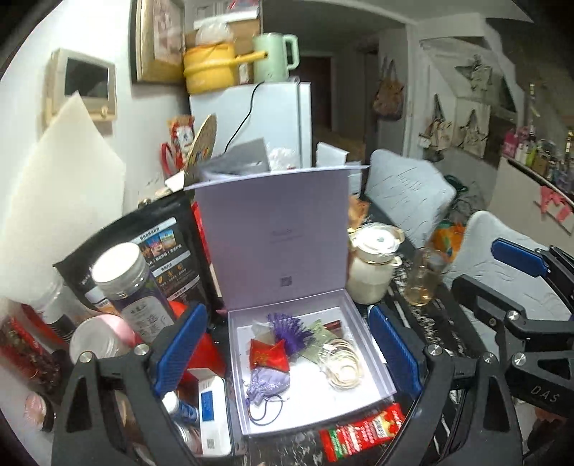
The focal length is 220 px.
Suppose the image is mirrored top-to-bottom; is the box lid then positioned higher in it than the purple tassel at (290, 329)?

no

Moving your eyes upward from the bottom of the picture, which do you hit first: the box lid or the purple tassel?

the purple tassel

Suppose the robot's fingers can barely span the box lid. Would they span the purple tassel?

yes

